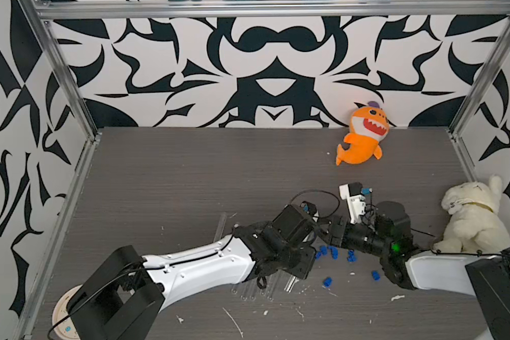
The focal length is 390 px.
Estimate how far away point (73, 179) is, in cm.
118.5
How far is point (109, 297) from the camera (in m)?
0.488
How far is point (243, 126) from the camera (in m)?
1.284
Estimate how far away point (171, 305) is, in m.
0.513
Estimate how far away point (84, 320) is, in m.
0.465
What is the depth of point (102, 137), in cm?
124.0
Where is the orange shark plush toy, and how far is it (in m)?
(368, 125), 1.142 m
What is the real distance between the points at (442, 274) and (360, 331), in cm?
30.5
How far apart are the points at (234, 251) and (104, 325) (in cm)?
20.6
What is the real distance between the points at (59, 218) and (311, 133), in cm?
79.7
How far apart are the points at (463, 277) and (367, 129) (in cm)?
64.3
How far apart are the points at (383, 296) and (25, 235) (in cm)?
86.9
